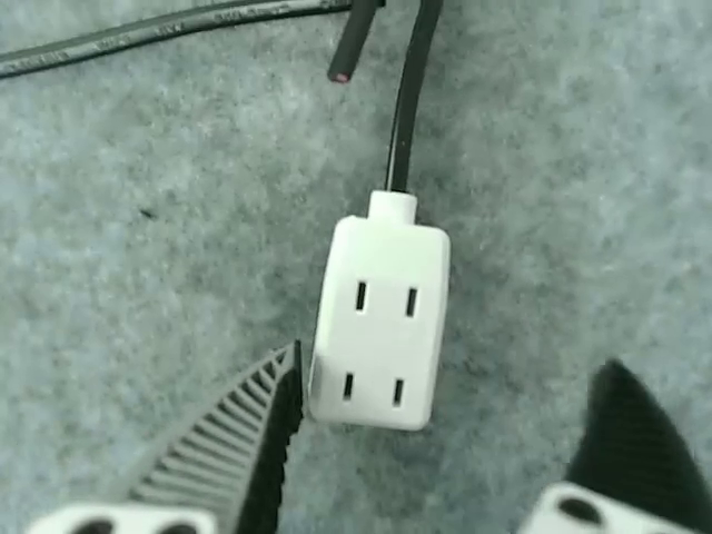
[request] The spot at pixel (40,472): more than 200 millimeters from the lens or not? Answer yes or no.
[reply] no
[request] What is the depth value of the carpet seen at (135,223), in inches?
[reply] approximately 5.1 inches
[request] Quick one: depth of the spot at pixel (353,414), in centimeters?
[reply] approximately 12.0 centimeters
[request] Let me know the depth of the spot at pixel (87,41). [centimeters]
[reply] approximately 12.7 centimeters
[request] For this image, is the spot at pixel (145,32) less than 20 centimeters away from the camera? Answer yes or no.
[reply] yes
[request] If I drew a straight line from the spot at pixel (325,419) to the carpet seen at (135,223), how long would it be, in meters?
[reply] approximately 0.070 meters
